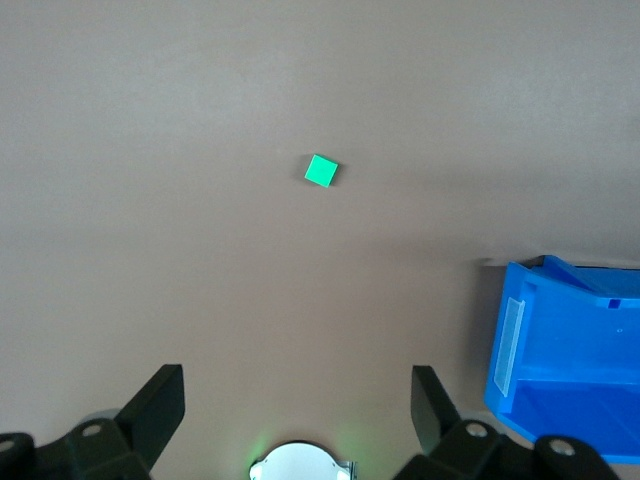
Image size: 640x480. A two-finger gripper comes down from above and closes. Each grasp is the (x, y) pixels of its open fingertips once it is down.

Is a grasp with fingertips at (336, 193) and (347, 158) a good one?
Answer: No

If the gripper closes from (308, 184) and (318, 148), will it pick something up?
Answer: Yes

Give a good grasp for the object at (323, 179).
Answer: [[303, 162], [339, 178]]

